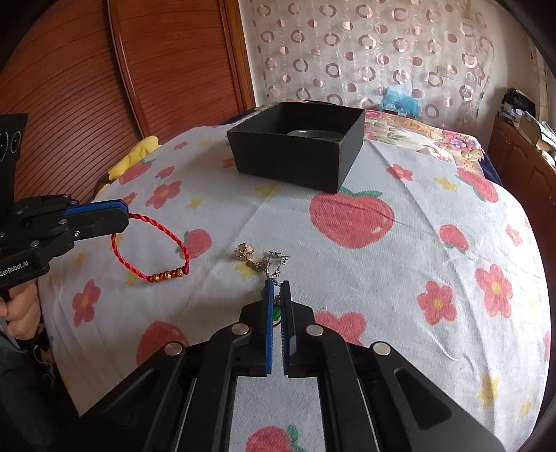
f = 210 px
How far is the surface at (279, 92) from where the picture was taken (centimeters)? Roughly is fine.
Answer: That's 189 cm.
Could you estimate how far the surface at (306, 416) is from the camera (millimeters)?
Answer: 86 mm from the camera.
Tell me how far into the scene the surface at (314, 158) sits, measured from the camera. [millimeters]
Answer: Its depth is about 185 mm.
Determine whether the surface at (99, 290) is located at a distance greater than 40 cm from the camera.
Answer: no
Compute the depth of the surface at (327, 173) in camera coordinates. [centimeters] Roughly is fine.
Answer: Somewhere near 19 cm.
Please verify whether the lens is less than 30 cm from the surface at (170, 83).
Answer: no
